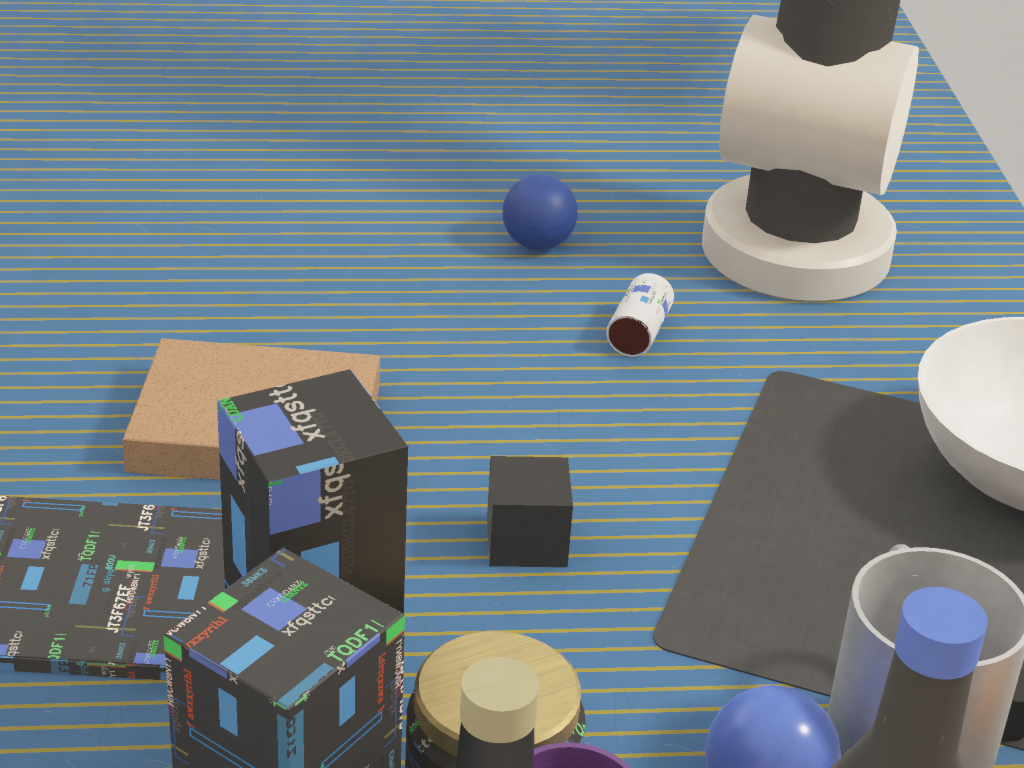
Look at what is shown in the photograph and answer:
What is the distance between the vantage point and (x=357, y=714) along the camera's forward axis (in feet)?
2.707

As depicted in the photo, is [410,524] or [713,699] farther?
[410,524]

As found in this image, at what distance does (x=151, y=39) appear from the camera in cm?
172.4

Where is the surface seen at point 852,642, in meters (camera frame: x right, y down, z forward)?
(0.174, 0.132, 0.985)

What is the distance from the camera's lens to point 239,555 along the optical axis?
95.4 centimetres

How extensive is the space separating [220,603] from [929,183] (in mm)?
923

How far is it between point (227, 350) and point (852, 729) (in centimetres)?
50.2

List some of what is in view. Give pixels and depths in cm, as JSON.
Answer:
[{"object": "ball", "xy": [540, 212], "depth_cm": 142.2}, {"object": "cube", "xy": [529, 511], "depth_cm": 113.3}]

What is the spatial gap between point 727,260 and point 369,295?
266 millimetres

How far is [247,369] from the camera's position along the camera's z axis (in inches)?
49.78

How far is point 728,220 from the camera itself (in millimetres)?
1441

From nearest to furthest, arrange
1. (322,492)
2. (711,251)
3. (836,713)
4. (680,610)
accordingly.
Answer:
(322,492)
(836,713)
(680,610)
(711,251)

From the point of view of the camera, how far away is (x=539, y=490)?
1.142m

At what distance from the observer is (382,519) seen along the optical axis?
92.4 centimetres

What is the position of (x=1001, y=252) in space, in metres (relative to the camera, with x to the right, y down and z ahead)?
(0.378, -0.102, 1.493)

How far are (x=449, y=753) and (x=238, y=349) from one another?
45.2 cm

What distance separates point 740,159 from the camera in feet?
4.602

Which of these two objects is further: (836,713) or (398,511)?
(836,713)
